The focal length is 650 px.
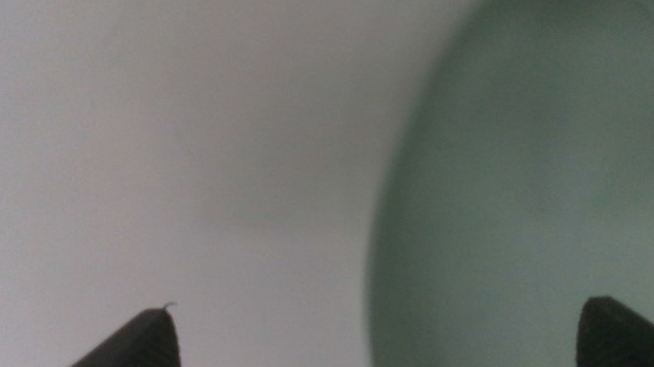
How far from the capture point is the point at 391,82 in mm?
141

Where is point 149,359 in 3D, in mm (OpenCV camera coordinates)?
(-28, 28, 104)

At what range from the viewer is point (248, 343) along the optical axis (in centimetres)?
15.5

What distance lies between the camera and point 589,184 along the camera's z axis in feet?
0.476

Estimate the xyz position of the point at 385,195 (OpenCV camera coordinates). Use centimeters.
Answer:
(1.3, 0.3, 14.6)

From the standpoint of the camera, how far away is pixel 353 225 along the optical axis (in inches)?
5.83

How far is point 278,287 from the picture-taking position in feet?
0.497

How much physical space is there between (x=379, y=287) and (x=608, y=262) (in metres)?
0.054

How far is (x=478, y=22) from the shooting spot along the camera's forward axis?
0.454 ft

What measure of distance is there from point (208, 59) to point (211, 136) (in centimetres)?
1.6

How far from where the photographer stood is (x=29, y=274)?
0.494 ft

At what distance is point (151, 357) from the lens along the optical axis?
0.344 ft

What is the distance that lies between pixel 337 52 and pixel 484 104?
0.112 feet

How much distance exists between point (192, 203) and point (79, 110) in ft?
0.100

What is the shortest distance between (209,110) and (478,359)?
0.086m

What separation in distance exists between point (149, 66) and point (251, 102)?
2.2 centimetres

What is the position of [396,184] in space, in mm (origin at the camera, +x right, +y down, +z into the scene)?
(16, 0, 146)

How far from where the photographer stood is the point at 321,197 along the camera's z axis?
0.146 m
